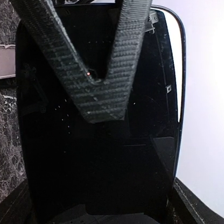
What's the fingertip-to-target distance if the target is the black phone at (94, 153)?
about 3.2 cm

